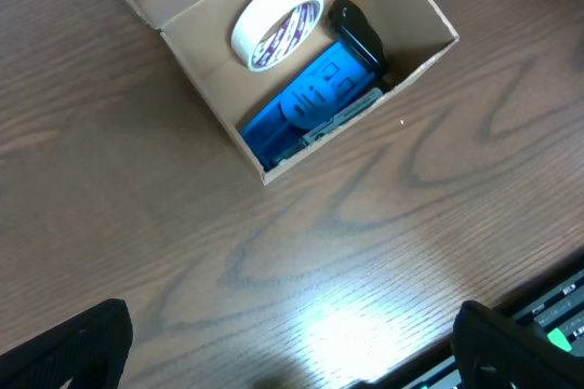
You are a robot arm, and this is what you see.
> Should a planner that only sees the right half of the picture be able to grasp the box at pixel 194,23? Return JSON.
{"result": "no"}
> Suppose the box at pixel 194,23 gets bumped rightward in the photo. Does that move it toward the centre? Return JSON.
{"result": "yes"}
